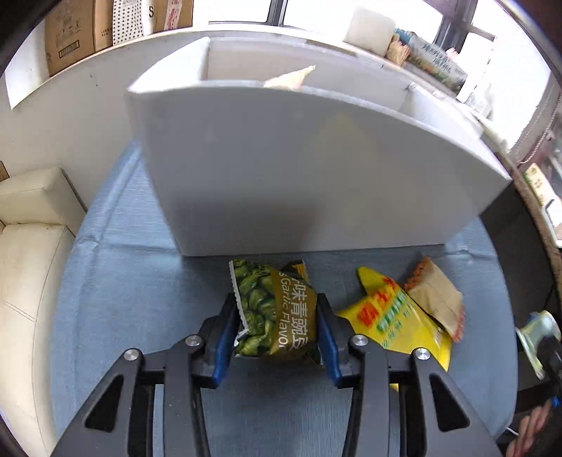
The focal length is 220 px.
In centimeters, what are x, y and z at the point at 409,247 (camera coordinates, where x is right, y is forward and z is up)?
(13.3, 18.8, -0.4)

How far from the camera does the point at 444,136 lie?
7.5 centimetres

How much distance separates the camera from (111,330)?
10.9cm

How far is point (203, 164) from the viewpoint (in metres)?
0.083

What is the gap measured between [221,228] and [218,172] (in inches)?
1.73

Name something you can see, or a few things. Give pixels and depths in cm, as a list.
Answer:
- green pea packet (276, 309): 9.5 cm
- white box (299, 168): 9.1 cm

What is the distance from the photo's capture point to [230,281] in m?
0.145

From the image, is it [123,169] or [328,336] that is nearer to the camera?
[328,336]

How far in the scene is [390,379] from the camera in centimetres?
6.3

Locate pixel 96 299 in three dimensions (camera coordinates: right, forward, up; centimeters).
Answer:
(-13.6, 11.6, -4.2)

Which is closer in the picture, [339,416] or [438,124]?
[339,416]

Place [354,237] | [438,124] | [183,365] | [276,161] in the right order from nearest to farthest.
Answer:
1. [183,365]
2. [276,161]
3. [354,237]
4. [438,124]

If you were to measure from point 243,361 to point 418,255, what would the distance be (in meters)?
0.188

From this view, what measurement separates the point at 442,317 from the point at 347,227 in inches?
4.91

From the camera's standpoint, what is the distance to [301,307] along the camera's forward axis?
10.3 cm

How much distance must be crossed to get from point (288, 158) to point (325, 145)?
0.055ft

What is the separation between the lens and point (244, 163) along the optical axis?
86 millimetres

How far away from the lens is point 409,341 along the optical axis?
0.398ft
